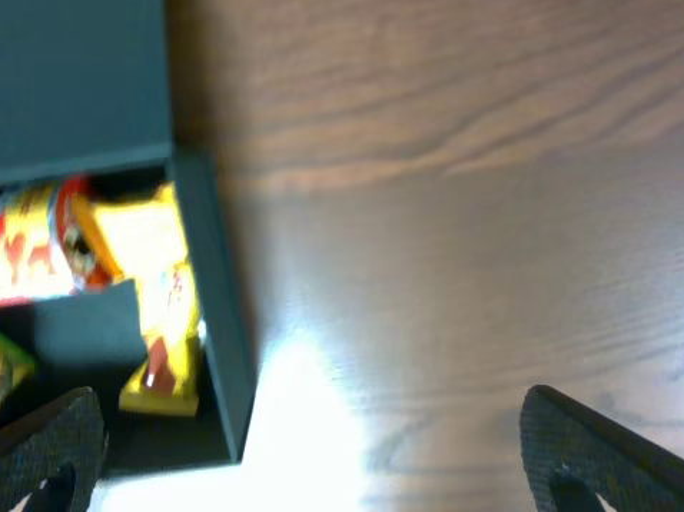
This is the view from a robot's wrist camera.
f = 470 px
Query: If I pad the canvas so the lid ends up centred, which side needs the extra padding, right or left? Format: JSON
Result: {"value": "left"}
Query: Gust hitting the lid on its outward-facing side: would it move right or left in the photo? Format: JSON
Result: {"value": "right"}
